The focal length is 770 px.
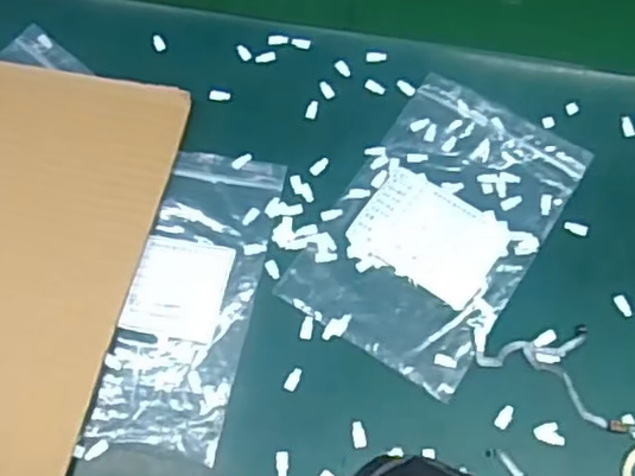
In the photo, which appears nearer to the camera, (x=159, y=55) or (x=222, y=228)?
(x=222, y=228)

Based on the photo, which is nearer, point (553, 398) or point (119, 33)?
point (553, 398)

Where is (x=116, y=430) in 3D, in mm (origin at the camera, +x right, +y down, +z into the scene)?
(-92, 88, 359)

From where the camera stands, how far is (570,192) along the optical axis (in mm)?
393

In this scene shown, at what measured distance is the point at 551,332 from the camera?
36.7cm

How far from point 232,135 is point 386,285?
0.121 meters

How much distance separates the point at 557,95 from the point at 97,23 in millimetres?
267

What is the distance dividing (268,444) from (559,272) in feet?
0.537

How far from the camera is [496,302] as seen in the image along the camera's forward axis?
37.5 centimetres

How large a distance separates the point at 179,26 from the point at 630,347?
30.0 cm

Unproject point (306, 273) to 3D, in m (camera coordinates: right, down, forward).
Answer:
(-0.005, 0.018, 0.386)

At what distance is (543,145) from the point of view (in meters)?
0.403

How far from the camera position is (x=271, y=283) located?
0.384 metres

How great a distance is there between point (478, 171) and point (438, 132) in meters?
0.031

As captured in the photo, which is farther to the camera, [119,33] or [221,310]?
[119,33]

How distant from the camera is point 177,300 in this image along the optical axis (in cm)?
38.2

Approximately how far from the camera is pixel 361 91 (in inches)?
16.78

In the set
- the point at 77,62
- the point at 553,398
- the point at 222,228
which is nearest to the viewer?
the point at 553,398

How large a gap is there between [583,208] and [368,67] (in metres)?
0.140

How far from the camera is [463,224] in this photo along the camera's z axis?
0.390 metres

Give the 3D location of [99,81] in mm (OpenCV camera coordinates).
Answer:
(-125, -89, 438)

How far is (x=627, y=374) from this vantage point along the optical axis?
14.17 inches

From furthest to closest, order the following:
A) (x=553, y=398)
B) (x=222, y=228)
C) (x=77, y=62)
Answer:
(x=77, y=62) → (x=222, y=228) → (x=553, y=398)
